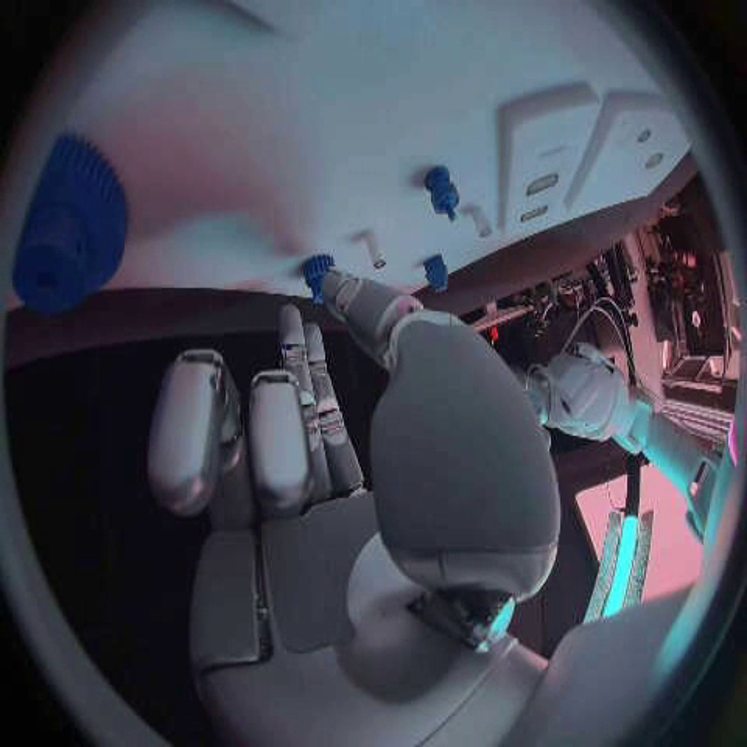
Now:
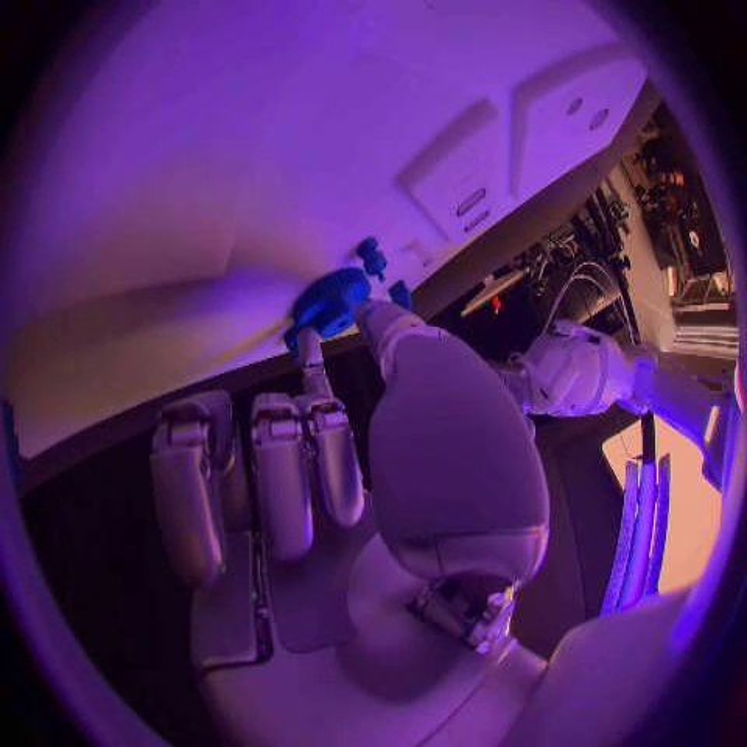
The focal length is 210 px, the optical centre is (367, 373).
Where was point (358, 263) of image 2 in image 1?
[423, 195]
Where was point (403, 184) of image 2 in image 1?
[502, 121]
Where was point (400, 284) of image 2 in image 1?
[439, 258]
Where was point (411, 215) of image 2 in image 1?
[489, 167]
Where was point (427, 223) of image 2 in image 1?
[495, 189]
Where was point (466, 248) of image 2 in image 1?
[504, 248]
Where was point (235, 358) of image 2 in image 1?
[239, 270]
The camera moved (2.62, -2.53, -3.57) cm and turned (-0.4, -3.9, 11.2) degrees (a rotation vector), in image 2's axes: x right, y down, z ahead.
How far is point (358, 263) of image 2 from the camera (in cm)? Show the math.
Match in image 1: (423, 195)
Lens distortion: too large to triangulate
Depth by eye ≈ 13.4 cm
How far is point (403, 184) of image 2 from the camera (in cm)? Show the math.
Match in image 1: (502, 121)
Lens distortion: too large to triangulate
Depth by eye ≈ 8.5 cm
